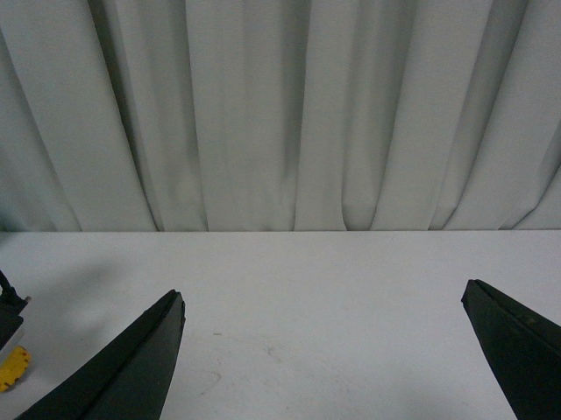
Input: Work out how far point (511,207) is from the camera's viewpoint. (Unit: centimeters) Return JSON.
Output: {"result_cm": 54.5}
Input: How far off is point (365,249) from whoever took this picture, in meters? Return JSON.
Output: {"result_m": 0.549}
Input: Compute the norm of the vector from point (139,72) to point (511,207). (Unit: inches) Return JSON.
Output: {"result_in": 22.6}
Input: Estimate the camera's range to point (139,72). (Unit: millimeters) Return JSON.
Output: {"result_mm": 428}
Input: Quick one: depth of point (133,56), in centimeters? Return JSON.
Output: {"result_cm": 41.6}
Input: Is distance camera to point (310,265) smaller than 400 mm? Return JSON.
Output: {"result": false}
